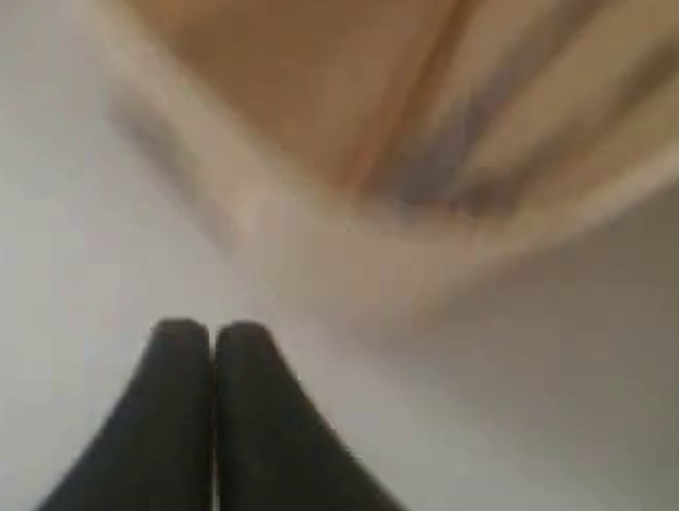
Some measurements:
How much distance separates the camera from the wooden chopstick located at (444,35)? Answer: 16 inches
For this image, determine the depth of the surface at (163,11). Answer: 14 inches
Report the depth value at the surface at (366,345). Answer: 15 inches
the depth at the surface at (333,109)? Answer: 15 inches
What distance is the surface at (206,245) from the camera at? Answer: 15 inches
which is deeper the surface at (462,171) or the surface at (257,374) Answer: the surface at (462,171)
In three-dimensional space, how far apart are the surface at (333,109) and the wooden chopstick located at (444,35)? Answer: 2 inches
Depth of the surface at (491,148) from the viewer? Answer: 15 inches
